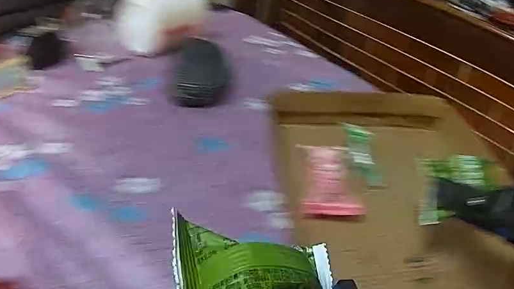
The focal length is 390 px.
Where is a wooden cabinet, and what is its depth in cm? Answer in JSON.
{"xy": [430, 51], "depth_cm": 92.8}
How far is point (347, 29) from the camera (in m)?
1.130
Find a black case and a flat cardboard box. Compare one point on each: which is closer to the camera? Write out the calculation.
Black case: at (200, 74), depth ≈ 42.0 cm
Flat cardboard box: at (404, 269), depth ≈ 26.8 cm
Comparison: 26.8 < 42.0
Closer: flat cardboard box
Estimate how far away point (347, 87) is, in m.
0.500
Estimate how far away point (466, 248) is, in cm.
28.8
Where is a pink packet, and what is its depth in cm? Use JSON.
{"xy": [328, 182], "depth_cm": 30.7}
